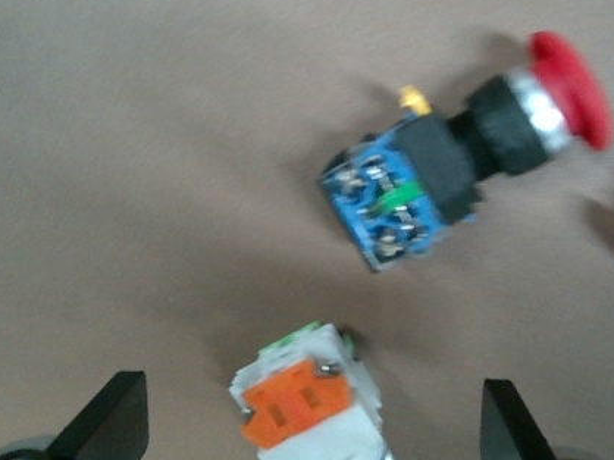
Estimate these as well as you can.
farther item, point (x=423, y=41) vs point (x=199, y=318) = Point (x=199, y=318).
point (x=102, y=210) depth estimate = 19.6 cm.
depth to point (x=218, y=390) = 20.8 cm.
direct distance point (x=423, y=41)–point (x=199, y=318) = 11.9 cm.
